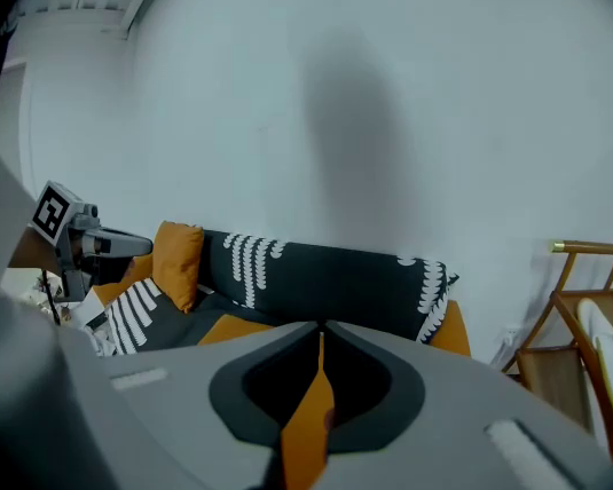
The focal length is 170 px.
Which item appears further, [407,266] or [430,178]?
[407,266]

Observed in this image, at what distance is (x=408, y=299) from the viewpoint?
0.377m

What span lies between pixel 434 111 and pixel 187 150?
96.6 centimetres

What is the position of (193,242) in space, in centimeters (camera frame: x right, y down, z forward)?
(-48.8, -0.9, 68.4)

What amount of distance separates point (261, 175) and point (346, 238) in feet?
1.104

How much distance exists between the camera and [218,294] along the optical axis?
78.5cm

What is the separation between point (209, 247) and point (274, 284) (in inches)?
16.24

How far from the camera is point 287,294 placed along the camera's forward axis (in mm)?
562

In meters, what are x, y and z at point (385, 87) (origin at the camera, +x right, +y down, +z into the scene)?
(0.165, -0.346, 0.271)

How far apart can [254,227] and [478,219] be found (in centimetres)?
69.1

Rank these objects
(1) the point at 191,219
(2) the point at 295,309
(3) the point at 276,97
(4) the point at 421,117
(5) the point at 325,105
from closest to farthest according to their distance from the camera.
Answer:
1. (4) the point at 421,117
2. (5) the point at 325,105
3. (3) the point at 276,97
4. (2) the point at 295,309
5. (1) the point at 191,219

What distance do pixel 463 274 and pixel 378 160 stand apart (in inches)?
14.64

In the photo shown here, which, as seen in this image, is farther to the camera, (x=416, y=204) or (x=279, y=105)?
(x=279, y=105)

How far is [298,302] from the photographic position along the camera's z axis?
0.543 meters

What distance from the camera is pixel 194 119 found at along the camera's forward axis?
0.586 metres

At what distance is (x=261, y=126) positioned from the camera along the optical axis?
1.501 ft

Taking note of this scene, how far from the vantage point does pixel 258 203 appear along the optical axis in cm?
58.8

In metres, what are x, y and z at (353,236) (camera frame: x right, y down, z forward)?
(0.130, -0.024, 0.467)

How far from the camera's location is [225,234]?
736 mm

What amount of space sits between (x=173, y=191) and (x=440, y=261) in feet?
4.342

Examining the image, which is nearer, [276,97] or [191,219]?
[276,97]

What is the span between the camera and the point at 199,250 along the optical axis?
722mm

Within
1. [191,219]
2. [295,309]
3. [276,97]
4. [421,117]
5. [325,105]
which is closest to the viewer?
[421,117]
